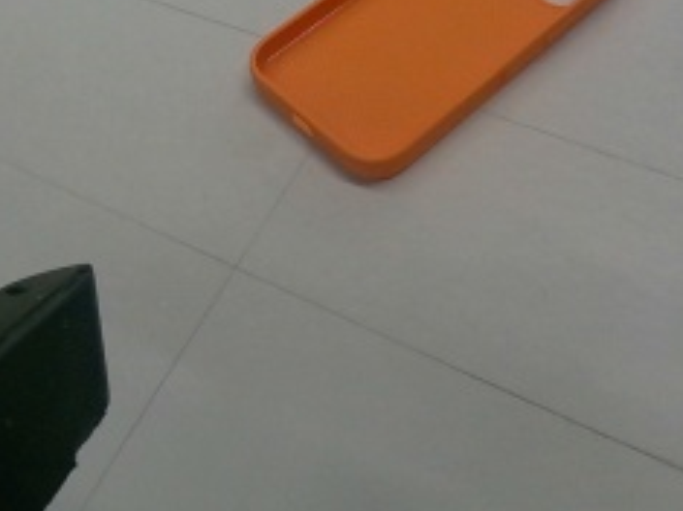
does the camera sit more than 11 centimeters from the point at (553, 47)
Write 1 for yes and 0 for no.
1

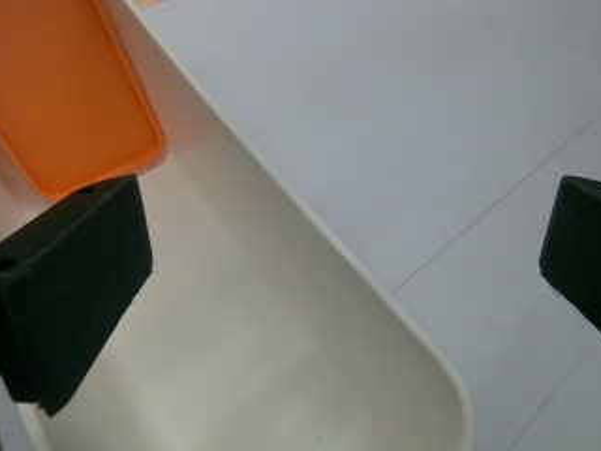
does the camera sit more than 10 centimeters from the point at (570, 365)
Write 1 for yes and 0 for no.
1

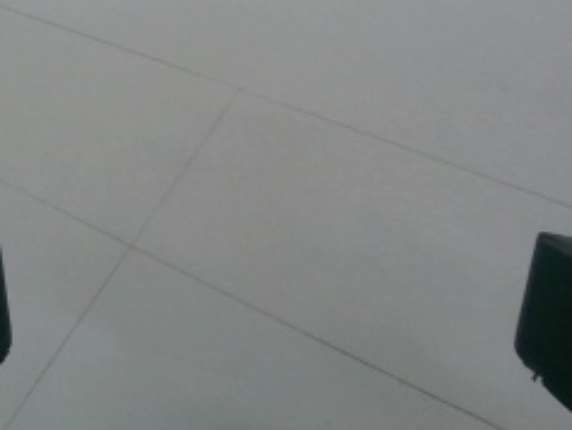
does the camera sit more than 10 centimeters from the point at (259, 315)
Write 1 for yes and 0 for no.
1

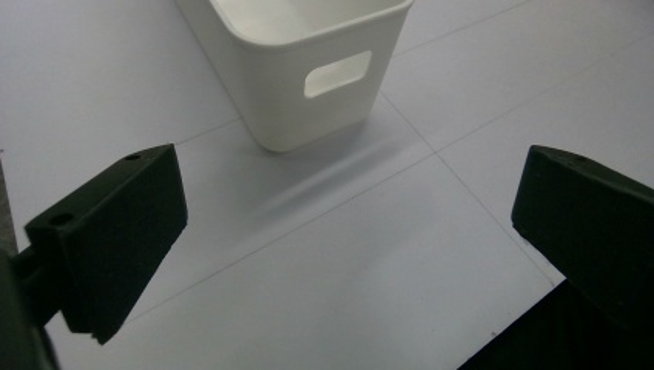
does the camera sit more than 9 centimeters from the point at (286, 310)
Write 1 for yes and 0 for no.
1

